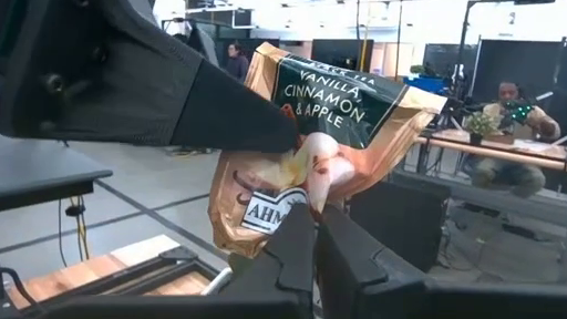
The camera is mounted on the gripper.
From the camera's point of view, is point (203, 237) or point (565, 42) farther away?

point (565, 42)

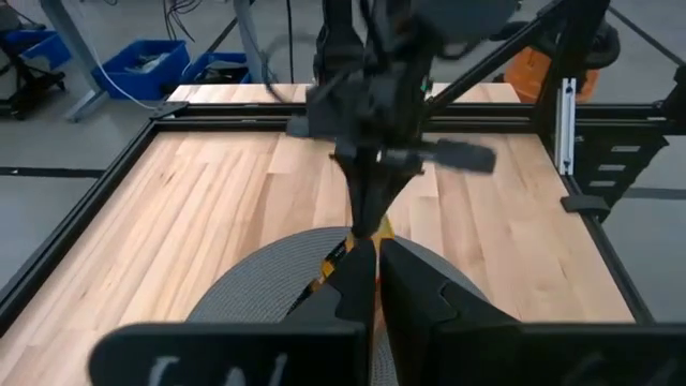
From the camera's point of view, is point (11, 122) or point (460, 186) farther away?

point (11, 122)

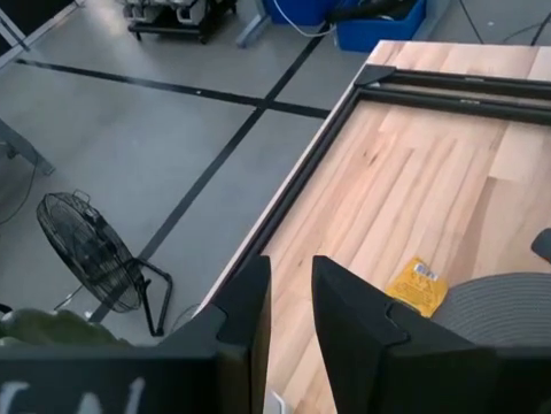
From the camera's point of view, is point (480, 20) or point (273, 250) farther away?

point (480, 20)

